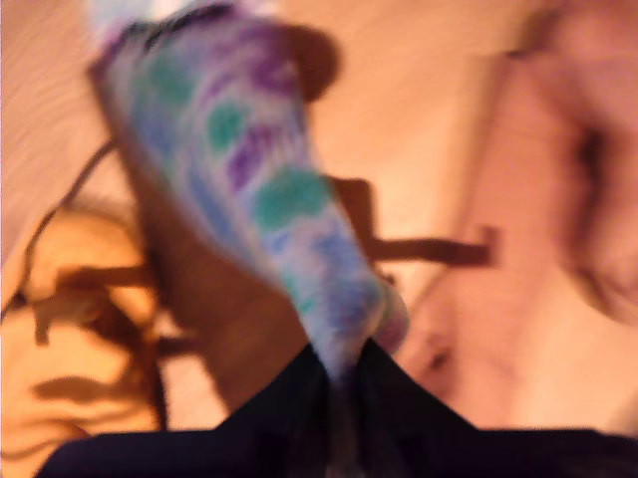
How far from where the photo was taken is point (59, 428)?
18.6 centimetres

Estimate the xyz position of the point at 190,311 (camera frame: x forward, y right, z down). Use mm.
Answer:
(211, -63, 31)

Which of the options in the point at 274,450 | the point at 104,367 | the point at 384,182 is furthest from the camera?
the point at 384,182

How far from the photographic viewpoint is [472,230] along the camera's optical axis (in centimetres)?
21.2

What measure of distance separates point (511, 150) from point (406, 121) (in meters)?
0.05

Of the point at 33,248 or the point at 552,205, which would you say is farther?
the point at 552,205

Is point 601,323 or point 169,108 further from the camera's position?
point 601,323

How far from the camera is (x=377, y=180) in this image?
0.21m

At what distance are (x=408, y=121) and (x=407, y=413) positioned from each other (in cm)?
15.4

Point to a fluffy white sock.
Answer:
[260, 188]

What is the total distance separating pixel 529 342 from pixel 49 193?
23.3cm

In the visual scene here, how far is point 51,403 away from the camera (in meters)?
0.18

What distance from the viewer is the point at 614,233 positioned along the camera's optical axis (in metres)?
0.20

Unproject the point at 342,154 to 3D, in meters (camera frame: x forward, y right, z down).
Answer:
(0.209, 0.008, -0.042)

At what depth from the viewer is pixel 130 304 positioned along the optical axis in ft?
0.64

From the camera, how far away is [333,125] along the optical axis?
8.17 inches

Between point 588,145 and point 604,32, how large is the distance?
46 millimetres

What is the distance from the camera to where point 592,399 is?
220mm
